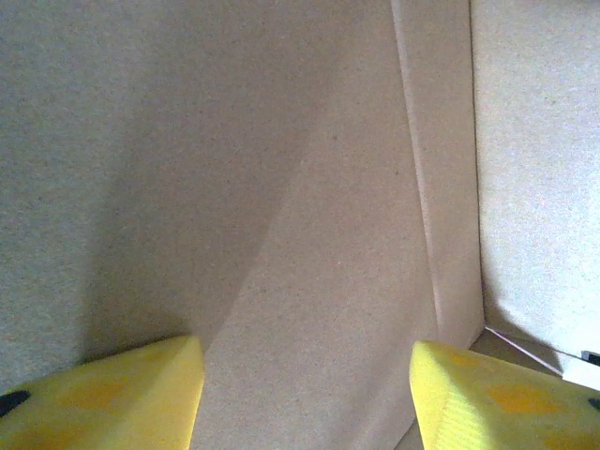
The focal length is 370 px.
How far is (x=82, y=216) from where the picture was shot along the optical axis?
0.073 m

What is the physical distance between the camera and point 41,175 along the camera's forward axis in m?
0.067

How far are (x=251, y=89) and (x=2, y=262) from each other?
64 mm

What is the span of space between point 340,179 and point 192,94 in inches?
2.15

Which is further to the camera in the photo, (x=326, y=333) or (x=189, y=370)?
(x=326, y=333)

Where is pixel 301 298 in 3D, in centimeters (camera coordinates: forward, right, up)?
(12.0, 0.0, -2.4)

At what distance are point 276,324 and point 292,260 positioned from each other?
21 mm

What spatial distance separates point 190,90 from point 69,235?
4.0 centimetres

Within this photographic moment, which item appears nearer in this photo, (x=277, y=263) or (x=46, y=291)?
(x=46, y=291)

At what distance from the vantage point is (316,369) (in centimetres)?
13.3

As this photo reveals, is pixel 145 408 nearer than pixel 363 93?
Yes

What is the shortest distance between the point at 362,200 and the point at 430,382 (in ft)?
0.209

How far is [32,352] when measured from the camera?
0.236 feet

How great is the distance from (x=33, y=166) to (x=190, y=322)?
50 millimetres

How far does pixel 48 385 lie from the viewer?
0.229 ft

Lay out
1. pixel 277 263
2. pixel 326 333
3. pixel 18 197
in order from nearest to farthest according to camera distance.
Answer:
pixel 18 197, pixel 277 263, pixel 326 333

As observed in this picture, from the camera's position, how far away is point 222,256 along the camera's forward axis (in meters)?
0.097

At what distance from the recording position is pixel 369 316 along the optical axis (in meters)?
0.145

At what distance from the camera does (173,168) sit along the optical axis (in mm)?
83

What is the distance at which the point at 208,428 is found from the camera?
10.8 centimetres

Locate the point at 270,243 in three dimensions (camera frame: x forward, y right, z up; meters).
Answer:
(0.106, -0.009, -0.005)

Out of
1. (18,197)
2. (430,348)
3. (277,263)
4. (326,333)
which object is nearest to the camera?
(18,197)

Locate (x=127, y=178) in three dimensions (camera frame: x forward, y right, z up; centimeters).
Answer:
(7.7, -3.7, 1.0)
